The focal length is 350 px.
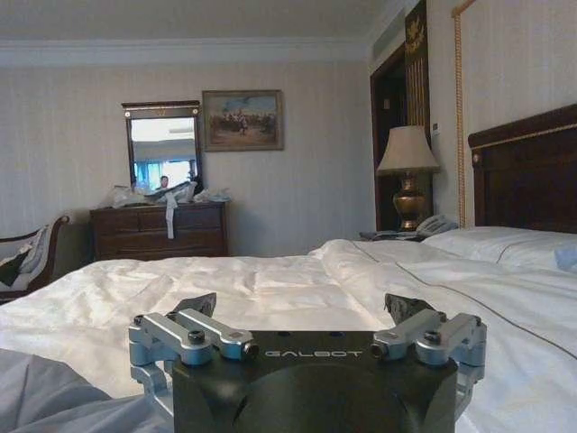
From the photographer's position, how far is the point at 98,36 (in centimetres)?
330.9

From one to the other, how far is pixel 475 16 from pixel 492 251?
1481 millimetres

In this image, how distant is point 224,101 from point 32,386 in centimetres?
349.8

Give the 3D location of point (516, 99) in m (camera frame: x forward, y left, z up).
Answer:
(1.744, -1.159, 0.599)

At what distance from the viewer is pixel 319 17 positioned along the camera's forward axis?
10.584 ft

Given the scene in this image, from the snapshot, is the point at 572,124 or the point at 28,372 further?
the point at 572,124

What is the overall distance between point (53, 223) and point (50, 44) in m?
1.856

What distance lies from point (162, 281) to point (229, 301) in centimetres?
38.6

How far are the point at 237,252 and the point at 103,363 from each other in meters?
3.050

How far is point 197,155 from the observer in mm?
3570

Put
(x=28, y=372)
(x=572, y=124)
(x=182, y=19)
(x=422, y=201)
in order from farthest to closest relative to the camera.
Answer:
(x=182, y=19) > (x=422, y=201) > (x=572, y=124) > (x=28, y=372)

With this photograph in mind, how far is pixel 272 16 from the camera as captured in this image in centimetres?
315.7

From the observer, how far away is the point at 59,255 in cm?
287.9

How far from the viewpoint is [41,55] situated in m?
3.396

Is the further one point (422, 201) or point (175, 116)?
point (175, 116)

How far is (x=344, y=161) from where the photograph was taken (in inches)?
148.24

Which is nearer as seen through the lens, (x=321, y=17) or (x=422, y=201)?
(x=422, y=201)

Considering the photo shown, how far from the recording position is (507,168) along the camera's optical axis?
1763 mm

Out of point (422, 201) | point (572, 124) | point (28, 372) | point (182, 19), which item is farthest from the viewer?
point (182, 19)

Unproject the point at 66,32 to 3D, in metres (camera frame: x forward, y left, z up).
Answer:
(3.197, 1.992, 1.718)

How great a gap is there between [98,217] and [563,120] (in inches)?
127.86

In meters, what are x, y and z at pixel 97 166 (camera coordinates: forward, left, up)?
(3.516, 1.865, 0.533)

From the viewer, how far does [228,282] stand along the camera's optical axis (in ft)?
4.009
